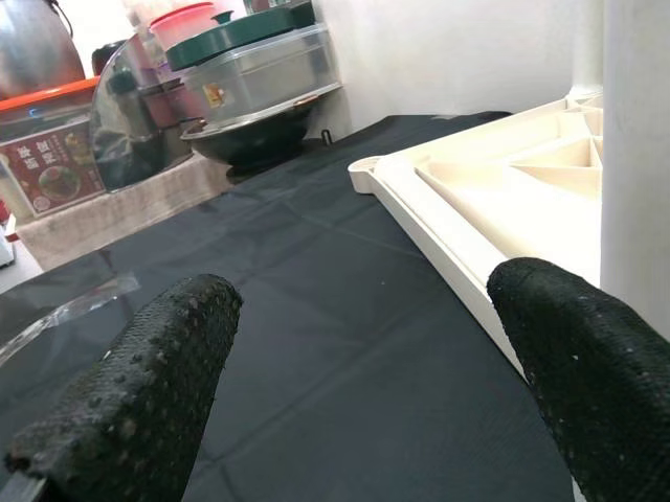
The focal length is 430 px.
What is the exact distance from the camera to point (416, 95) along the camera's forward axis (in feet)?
2.690

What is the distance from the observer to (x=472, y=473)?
0.204 metres

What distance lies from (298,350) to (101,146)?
966 mm

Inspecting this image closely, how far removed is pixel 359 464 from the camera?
22.4cm

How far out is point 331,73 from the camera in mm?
925

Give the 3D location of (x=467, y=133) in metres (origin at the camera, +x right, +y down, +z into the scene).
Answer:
(0.154, -0.143, 0.506)

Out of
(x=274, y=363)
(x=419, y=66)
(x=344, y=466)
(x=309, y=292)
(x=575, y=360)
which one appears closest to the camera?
(x=575, y=360)

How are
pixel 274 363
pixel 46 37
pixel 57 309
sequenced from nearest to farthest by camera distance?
1. pixel 274 363
2. pixel 57 309
3. pixel 46 37

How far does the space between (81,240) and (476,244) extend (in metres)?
1.022

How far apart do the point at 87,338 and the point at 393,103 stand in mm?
699

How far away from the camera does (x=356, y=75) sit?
2.965 feet

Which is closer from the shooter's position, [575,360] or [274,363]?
[575,360]

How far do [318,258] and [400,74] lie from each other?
54.6 centimetres

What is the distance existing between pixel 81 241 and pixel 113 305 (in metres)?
0.686

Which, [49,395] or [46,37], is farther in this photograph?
[46,37]

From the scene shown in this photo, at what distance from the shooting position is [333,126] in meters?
1.018

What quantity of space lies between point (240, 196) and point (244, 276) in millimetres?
280

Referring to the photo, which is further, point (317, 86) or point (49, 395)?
point (317, 86)

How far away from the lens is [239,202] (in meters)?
0.663

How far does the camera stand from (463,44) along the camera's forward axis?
696 mm

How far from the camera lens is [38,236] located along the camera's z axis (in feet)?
3.221

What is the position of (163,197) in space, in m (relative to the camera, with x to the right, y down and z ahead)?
(-0.456, -0.145, 1.105)

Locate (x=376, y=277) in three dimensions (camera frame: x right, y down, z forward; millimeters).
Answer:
(33, 22, 372)
